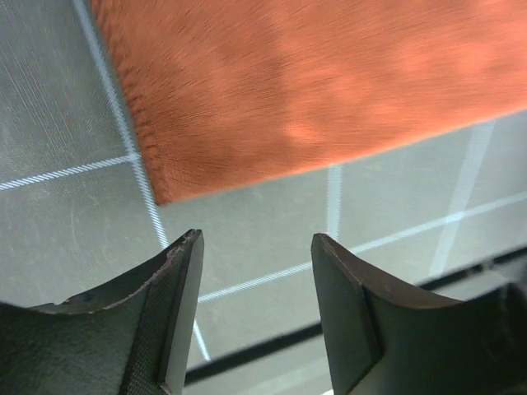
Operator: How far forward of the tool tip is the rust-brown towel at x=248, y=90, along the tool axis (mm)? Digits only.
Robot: 49
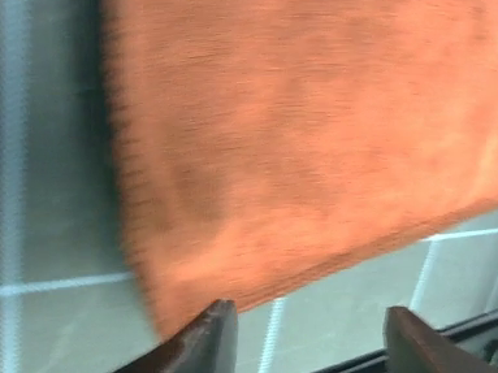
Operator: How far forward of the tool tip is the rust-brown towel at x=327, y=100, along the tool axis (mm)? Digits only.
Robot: 85
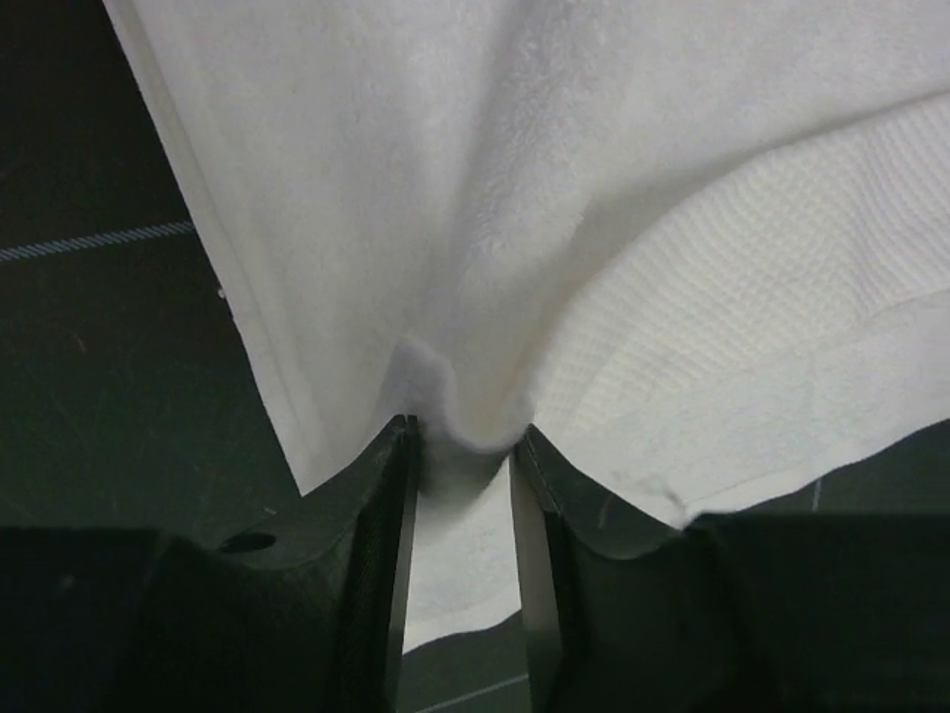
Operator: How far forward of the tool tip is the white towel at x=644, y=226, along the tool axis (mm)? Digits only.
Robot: 58
